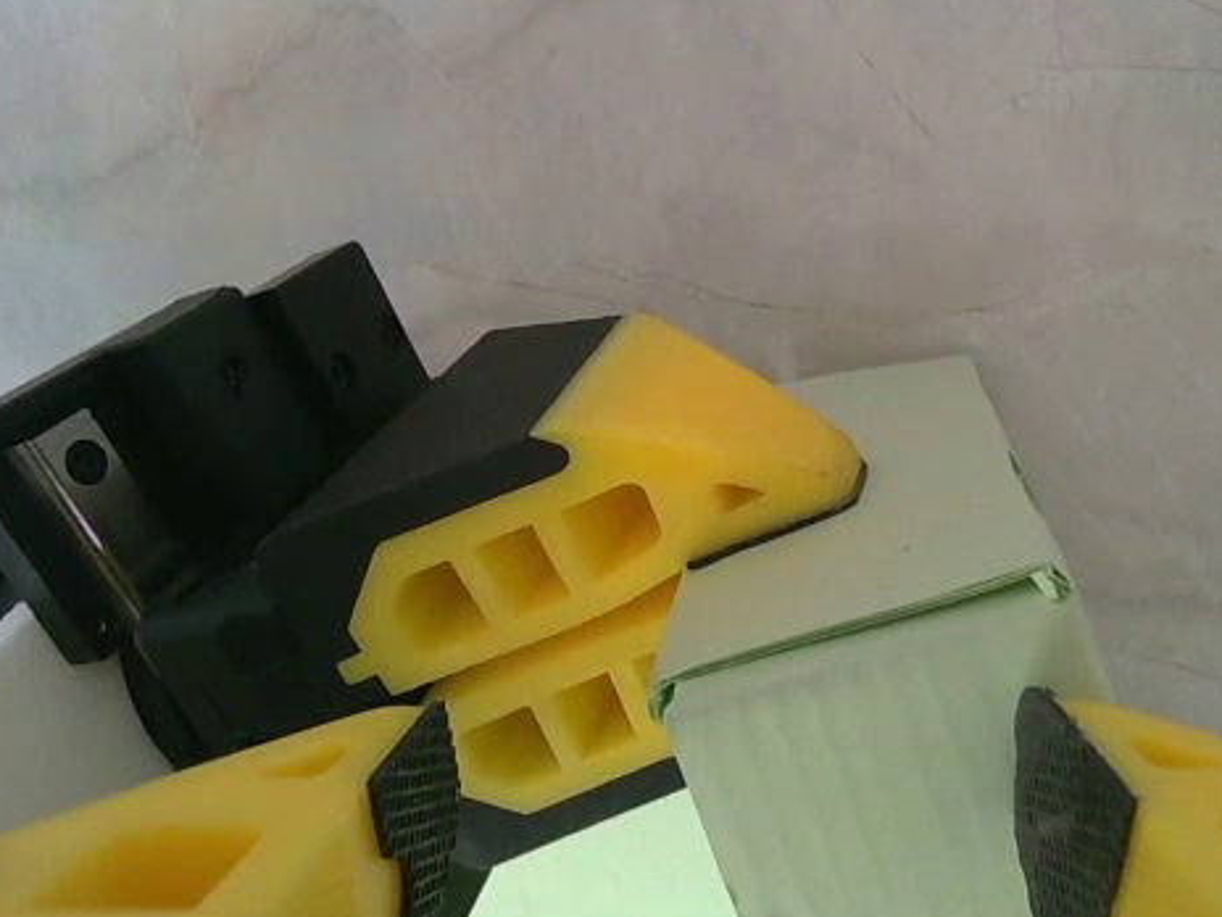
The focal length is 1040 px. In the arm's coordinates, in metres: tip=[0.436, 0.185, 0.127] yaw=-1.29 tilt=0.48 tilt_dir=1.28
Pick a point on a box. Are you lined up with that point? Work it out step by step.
Box: at (849, 662)
Going straight down, the gripper lands at: (758, 727)
Gap right in the image ≈ 0.008 m
Gap up in the image ≈ 0.007 m
Image right, in the arm's axes = (cos(yaw), sin(yaw)) = (cos(-1.29), sin(-1.29)) = (0.277, -0.961)
Image up, in the arm's axes = (-sin(yaw), cos(yaw)) = (0.961, 0.277)
Move = gap right × image right + gap up × image up = 0.008 × (0.277, -0.961) + 0.007 × (0.961, 0.277) = (0.009, -0.006) m
New position = tip + move = (0.436, 0.185) + (0.009, -0.006) = (0.445, 0.179) m
Distance to move = √(0.009² + (-0.006)²) = 0.011 m
Lined up (within 0.02 m)? 0.011 < 0.02, so yes
